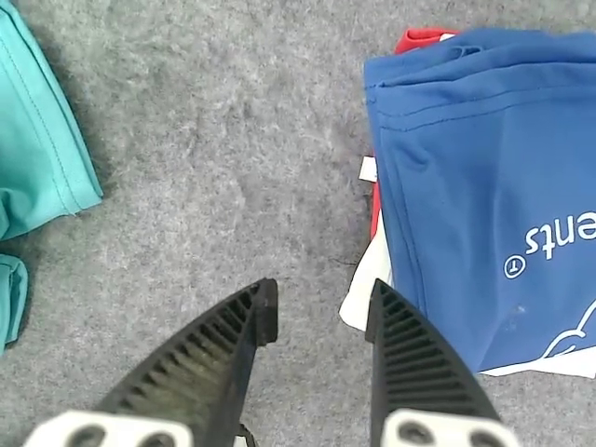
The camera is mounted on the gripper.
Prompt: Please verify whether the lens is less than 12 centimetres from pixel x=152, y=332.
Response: no

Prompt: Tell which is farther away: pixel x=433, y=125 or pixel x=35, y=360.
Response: Pixel x=35, y=360 lies farther out.

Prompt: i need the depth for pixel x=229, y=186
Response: About 25.8 centimetres from the camera.

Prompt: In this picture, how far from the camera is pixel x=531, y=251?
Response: Around 20.4 centimetres.

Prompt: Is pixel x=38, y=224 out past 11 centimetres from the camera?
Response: yes

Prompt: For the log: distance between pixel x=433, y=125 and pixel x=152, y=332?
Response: The distance is about 20.5 centimetres.

